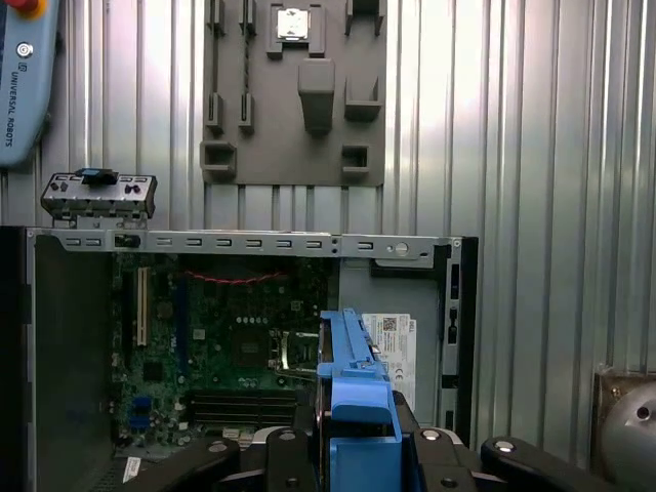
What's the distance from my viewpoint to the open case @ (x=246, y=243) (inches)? About 11.8 in from the camera.
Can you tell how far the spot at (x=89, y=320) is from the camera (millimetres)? 408 mm from the camera.
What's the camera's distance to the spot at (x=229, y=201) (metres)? 0.471 m, roughly.
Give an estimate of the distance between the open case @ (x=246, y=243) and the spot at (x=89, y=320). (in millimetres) 226 mm
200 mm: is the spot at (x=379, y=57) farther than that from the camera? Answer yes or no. Yes.
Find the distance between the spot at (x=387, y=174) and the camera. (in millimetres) The camera is 471 mm from the spot at (x=387, y=174).
